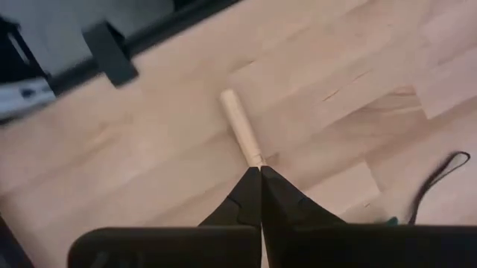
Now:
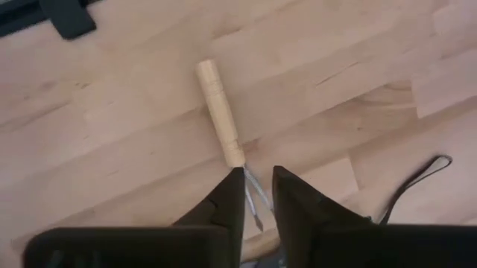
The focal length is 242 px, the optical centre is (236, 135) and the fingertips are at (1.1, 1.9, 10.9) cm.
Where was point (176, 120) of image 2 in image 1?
[206, 143]
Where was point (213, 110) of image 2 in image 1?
[237, 131]
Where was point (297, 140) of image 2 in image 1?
[314, 150]
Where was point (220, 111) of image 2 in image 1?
[243, 130]
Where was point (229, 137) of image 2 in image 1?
[252, 152]
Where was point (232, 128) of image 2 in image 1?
[255, 144]
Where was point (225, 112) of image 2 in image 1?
[247, 131]
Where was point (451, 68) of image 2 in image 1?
[450, 71]
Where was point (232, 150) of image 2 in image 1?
[257, 163]
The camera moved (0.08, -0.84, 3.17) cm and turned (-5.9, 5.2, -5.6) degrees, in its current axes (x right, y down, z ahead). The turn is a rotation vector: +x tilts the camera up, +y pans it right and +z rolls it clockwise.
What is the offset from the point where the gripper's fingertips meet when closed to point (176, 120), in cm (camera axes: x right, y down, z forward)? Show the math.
Match in image 1: (206, 143)
Lens distortion: small
Without the rotation = (206, 143) rotated by (5.9, -5.2, 5.6) degrees = (184, 114)
Disparity in x = 184 - 176 = 8 px, too small to triangulate
Estimated depth ≈ 20.6 cm
Right of the camera = (x - centre x) · depth / focal length = (176 - 236) · 20.6 / 242 = -5.1 cm
Down from the camera = (y - centre y) · depth / focal length = (120 - 135) · 20.6 / 242 = -1.3 cm
Offset = (right, down, depth) - fingertips = (-5.1, -1.3, 20.6) - (1.1, 1.9, 10.9) = (-6.2, -3.2, 9.7) cm
Would closing now pinch that exact spot? no
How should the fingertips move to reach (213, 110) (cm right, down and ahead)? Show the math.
Match in image 1: (237, 131)
Lens distortion: small
Without the rotation = (237, 131) rotated by (5.9, -5.2, 5.6) degrees = (217, 105)
Disparity in y = 105 - 110 = -5 px, too small to triangulate
Estimated depth ≈ 19.6 cm
Right of the camera = (x - centre x) · depth / focal length = (213 - 236) · 19.6 / 242 = -1.9 cm
Down from the camera = (y - centre y) · depth / focal length = (110 - 135) · 19.6 / 242 = -2.0 cm
Offset = (right, down, depth) - fingertips = (-1.9, -2.0, 19.6) - (1.1, 1.9, 10.9) = (-3.0, -3.9, 8.7) cm
Would closing now pinch that exact spot? no
